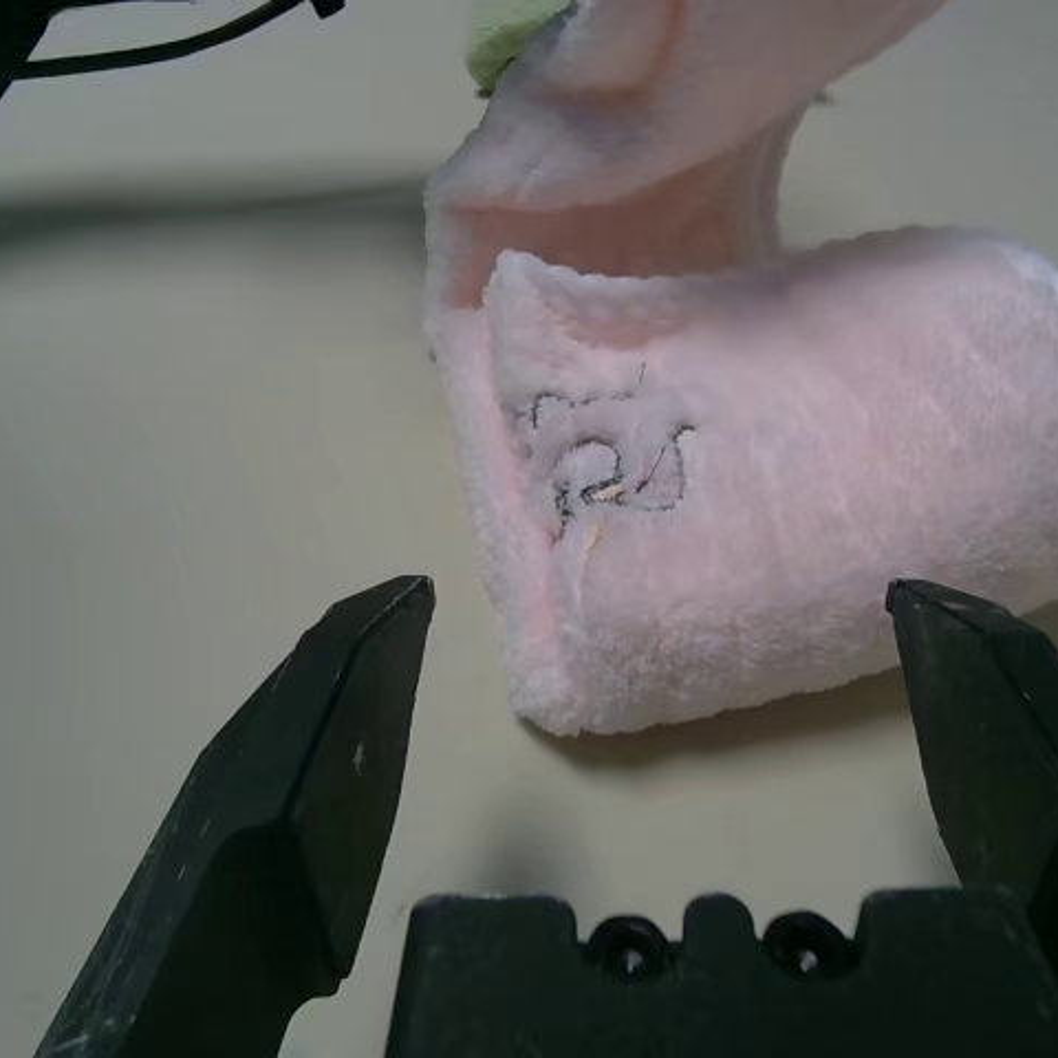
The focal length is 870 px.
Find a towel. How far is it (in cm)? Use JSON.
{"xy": [721, 430], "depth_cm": 17.5}
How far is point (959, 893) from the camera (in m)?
0.064
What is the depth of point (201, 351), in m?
0.261
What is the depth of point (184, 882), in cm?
6.9
